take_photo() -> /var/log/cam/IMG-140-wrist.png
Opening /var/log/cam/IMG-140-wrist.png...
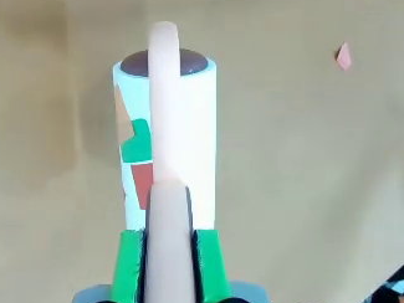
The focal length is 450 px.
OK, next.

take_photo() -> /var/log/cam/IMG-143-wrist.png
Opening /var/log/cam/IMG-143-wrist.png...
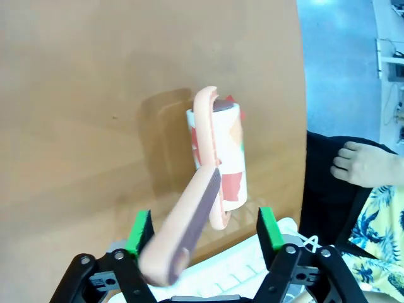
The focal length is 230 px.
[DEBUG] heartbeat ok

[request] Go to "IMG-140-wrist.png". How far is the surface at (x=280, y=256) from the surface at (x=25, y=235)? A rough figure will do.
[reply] 29cm.
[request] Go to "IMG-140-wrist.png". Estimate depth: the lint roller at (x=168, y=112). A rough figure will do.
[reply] 16cm.
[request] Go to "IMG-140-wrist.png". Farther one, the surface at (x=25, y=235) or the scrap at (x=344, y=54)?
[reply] The scrap at (x=344, y=54).
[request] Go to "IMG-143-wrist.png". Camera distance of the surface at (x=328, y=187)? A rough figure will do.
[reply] 48cm.
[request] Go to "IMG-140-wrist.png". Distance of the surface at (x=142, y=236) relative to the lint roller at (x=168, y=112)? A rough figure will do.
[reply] 4cm.
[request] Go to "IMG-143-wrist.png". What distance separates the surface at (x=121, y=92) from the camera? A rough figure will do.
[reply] 18cm.
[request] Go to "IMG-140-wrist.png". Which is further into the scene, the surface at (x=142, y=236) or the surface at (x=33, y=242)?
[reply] The surface at (x=33, y=242).
